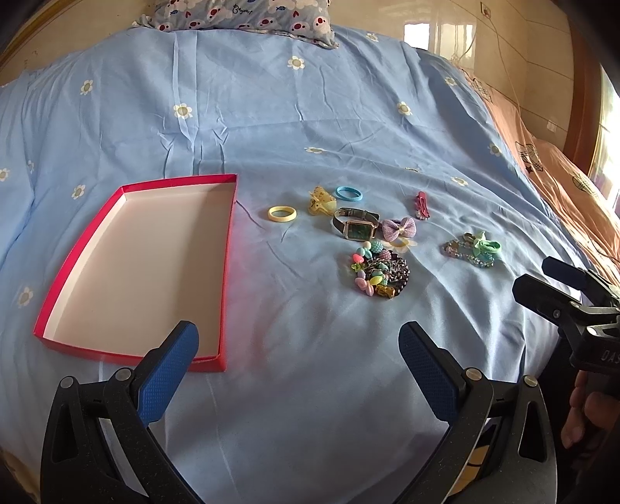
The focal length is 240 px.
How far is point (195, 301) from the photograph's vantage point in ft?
0.669

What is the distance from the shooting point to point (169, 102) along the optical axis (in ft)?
1.350

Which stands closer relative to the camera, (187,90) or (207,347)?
(207,347)

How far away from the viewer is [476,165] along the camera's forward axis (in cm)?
52.5

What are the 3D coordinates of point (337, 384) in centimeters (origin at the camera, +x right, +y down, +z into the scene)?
(2.7, 9.0, 14.8)

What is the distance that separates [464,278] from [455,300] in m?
0.048

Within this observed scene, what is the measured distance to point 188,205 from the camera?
12.68 inches

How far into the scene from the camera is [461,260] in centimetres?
24.5

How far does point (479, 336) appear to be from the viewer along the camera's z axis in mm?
152

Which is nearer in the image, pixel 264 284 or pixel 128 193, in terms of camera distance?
pixel 264 284

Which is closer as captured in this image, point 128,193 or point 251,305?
point 251,305

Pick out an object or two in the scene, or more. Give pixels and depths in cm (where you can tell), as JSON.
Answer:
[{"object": "lilac fabric bow", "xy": [400, 228], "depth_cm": 27.7}, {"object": "blue elastic hair ring", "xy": [349, 192]}, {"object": "dark strap", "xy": [357, 227], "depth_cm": 27.3}, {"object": "pale yellow plastic ring", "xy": [282, 213]}]

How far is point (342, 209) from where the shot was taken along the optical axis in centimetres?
31.3

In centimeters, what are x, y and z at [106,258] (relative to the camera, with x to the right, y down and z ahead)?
(-24.5, 0.4, 23.2)

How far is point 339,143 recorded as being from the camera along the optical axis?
505 mm

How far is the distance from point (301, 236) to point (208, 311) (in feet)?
0.447

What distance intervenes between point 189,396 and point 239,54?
2.257ft

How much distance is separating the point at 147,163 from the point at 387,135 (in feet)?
1.942
